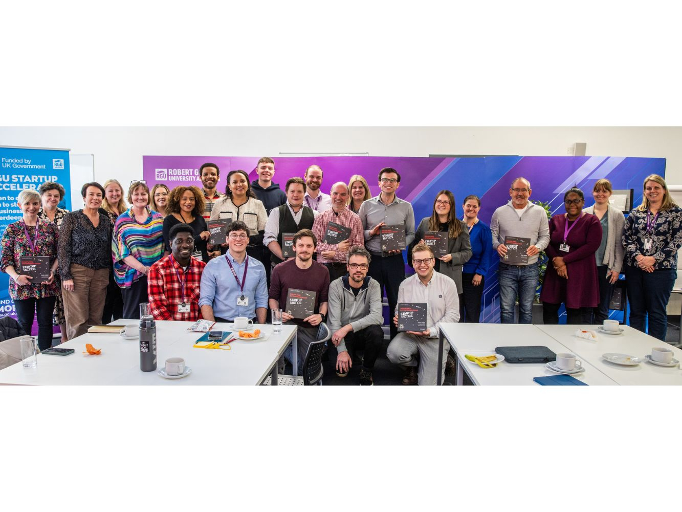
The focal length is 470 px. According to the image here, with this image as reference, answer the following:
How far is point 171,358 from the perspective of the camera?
230cm

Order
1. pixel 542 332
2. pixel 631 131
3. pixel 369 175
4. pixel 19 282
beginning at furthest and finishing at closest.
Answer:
pixel 631 131 → pixel 369 175 → pixel 19 282 → pixel 542 332

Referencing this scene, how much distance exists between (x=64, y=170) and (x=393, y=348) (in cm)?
417

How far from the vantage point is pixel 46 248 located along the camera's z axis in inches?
165

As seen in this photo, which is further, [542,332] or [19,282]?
[19,282]

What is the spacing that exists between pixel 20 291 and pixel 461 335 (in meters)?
3.75

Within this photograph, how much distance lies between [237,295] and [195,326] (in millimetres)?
553

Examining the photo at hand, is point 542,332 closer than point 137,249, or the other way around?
point 542,332

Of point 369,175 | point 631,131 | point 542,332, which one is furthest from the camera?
point 631,131

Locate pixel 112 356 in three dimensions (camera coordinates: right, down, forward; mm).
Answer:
(-1227, 539, 2518)

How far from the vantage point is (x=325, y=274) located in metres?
3.80

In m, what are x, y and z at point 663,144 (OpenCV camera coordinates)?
(5.26, -1.82, 7.64)

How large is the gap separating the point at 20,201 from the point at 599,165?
6.03 meters

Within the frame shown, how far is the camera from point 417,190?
5.52m

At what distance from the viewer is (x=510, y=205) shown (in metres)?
4.68

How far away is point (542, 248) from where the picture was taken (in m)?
4.49

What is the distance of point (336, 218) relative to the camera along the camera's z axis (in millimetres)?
4359

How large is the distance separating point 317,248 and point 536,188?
9.34 ft

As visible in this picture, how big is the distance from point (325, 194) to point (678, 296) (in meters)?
4.40

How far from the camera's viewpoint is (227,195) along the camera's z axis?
4.50m

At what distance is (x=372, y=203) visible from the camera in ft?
15.0

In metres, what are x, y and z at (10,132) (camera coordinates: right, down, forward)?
(-5.58, -2.08, 7.93)
